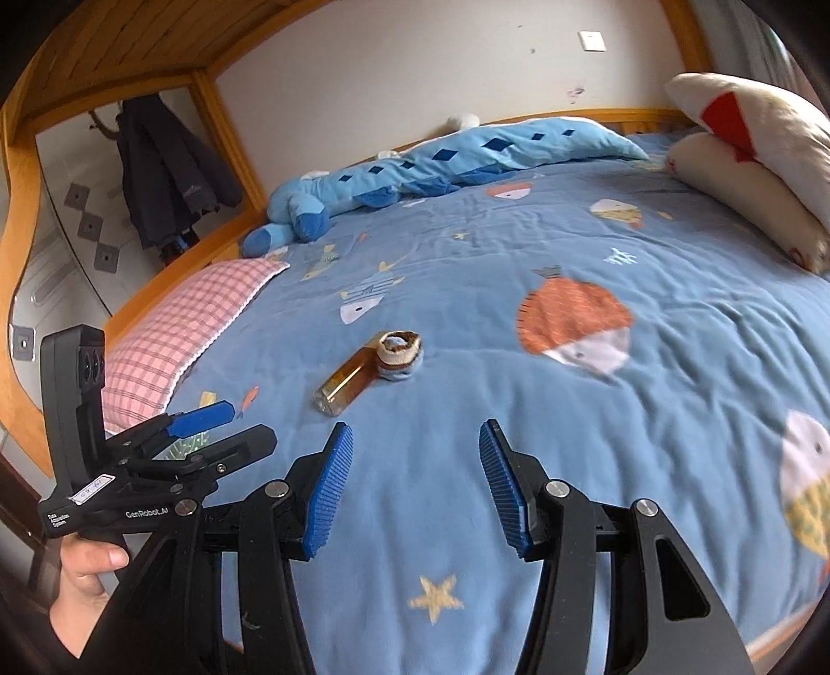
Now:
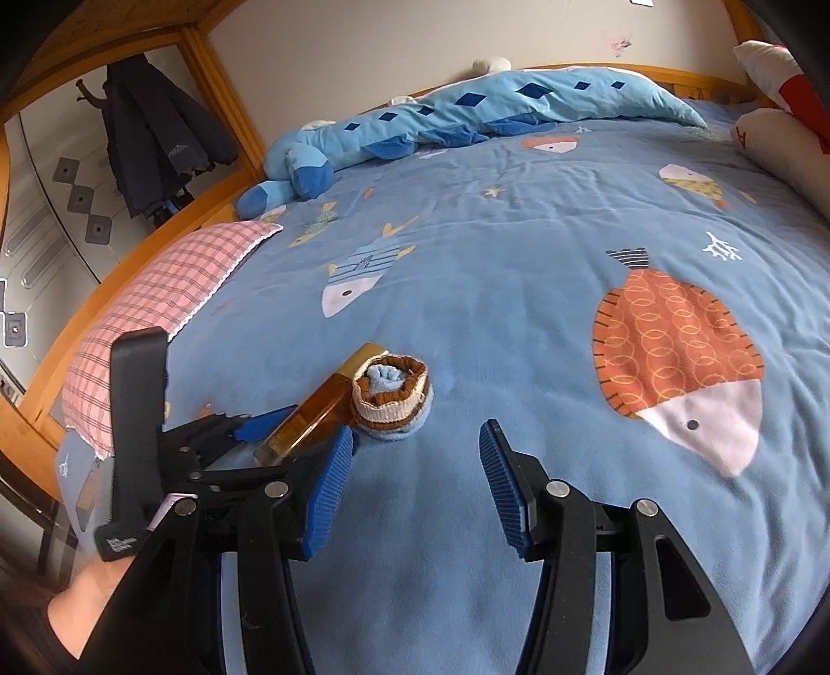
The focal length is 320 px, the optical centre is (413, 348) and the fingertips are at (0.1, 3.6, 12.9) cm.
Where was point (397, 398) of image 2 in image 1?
[405, 348]
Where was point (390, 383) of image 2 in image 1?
[400, 342]
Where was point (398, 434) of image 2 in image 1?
[403, 375]
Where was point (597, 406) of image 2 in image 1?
[519, 351]
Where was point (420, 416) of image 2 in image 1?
[416, 362]
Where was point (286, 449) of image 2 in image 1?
[331, 393]
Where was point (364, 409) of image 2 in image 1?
[386, 355]
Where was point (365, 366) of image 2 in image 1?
[384, 337]
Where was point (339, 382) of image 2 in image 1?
[366, 351]
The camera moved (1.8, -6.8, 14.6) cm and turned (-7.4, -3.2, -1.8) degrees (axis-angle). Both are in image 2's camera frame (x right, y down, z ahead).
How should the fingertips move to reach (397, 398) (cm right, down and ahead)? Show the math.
Same point in image 1: (405, 348)
Lens distortion: small
Without the rotation = (405, 348) rotated by (7.4, 3.2, 1.8) degrees = (424, 306)
Parallax in y = 306 - 398 = -92 px
Pixels from centre = 306 - 348 = -42 px
Depth = (focal length * move down - pixels from centre * move ahead) / parallax = (320 * (-6.8) - (-42) * 14.6) / (-92) = (-2176 - (-613.2)) / (-92) = -1562.8 / (-92) = 17.0 cm
Right of the camera = (x - centre x) * depth / focal length = (397 - 413) * 17.0 / 320 = -0.8 cm
Down from the camera = (y - centre y) * depth / focal length = (398 - 348) * 17.0 / 320 = 2.7 cm
From the fingertips = (right, down, depth) - fingertips = (-0.8, 2.7, 17.0) - (0.1, 3.6, 12.9) = (-0.9, -0.9, 4.1) cm
Would closing now pinch that exact spot? no
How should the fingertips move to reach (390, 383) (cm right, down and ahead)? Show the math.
Same point in image 1: (400, 342)
Lens distortion: small
Without the rotation = (400, 342) rotated by (7.4, 3.2, 1.8) degrees = (419, 300)
Parallax in y = 300 - 383 = -83 px
Pixels from centre = 300 - 348 = -48 px
Depth = (focal length * move down - pixels from centre * move ahead) / parallax = (320 * (-6.8) - (-48) * 14.6) / (-83) = (-2176 - (-700.8)) / (-83) = -1475.2 / (-83) = 17.8 cm
Right of the camera = (x - centre x) * depth / focal length = (390 - 413) * 17.8 / 320 = -1.3 cm
Down from the camera = (y - centre y) * depth / focal length = (383 - 348) * 17.8 / 320 = 1.9 cm
From the fingertips = (right, down, depth) - fingertips = (-1.3, 1.9, 17.8) - (0.1, 3.6, 12.9) = (-1.4, -1.7, 4.9) cm
Would closing now pinch that exact spot? no
